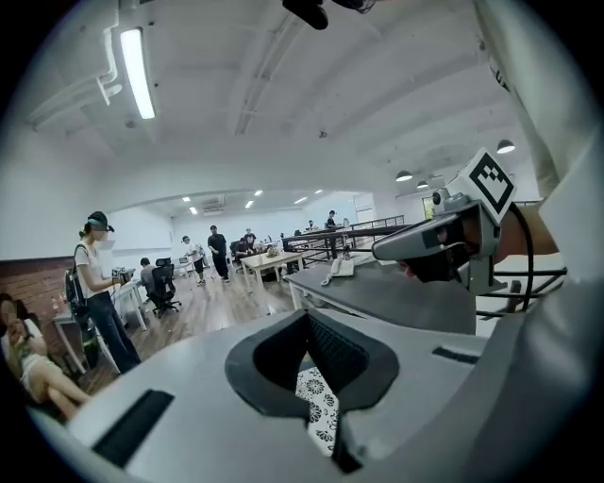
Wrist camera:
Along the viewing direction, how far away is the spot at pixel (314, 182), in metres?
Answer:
Close to 3.607 m.
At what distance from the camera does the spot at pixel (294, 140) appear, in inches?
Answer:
Maybe 125.3 in.
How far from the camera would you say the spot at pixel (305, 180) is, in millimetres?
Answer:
Its depth is about 3447 mm.
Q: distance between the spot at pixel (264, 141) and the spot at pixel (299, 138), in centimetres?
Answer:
Straight line: 97.4 cm.
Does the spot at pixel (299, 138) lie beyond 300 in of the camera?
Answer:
nope
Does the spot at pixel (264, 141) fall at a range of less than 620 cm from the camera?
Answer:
yep
